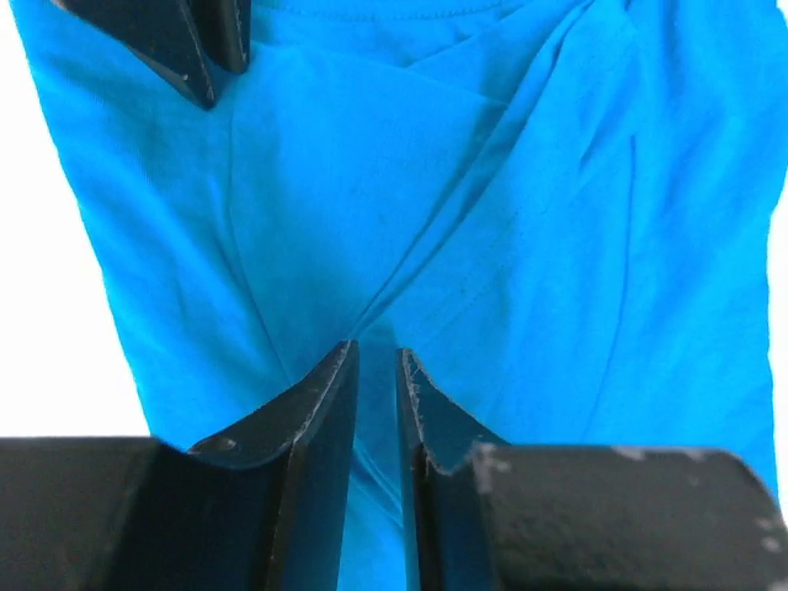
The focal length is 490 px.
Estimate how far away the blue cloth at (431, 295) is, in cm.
17.6
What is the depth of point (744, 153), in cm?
17.0
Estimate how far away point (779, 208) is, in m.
0.185
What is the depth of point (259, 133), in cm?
15.8
